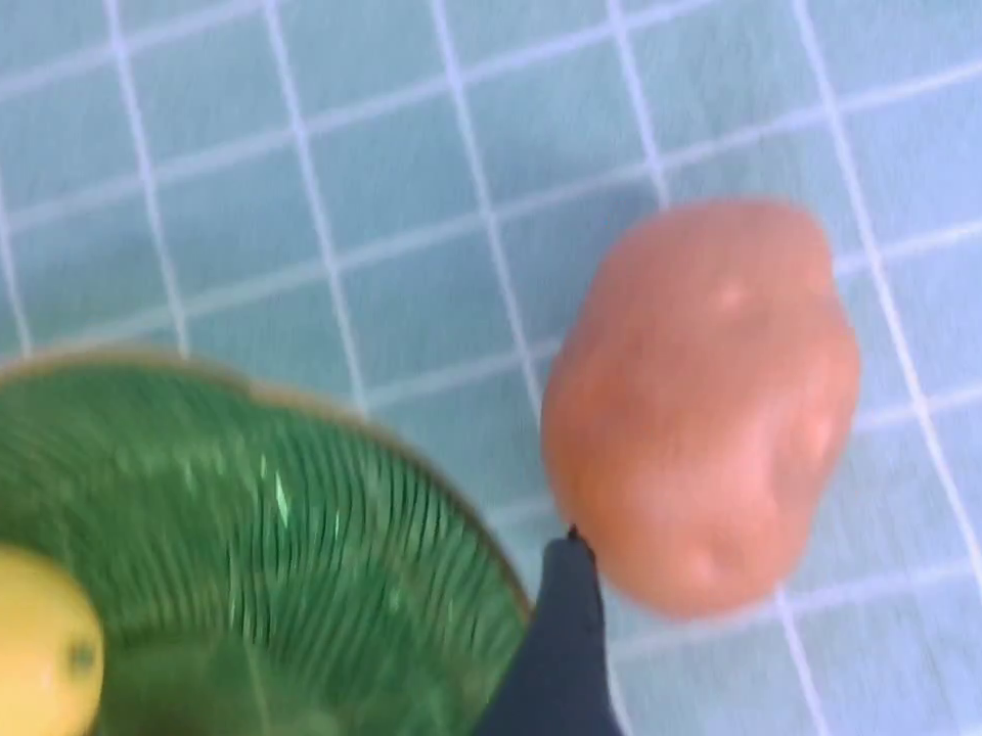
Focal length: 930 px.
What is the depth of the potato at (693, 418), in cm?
20.9
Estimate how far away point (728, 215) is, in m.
0.21
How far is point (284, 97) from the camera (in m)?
0.28
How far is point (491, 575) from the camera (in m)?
0.22
